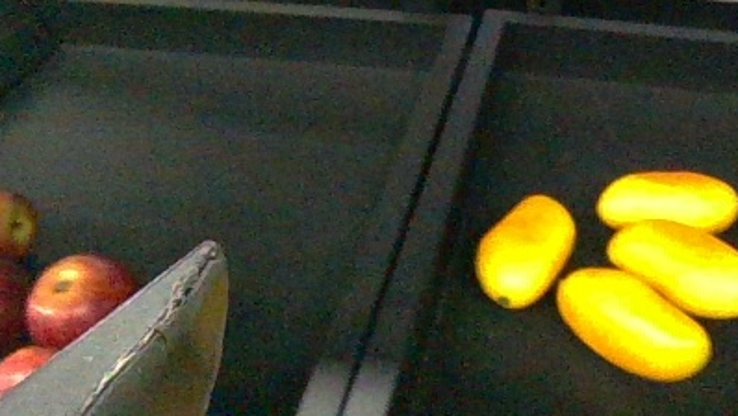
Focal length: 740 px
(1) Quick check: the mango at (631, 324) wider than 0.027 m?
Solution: Yep.
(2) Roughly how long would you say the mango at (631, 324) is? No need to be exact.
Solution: 0.11 m.
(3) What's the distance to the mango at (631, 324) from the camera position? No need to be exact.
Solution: 0.52 m.
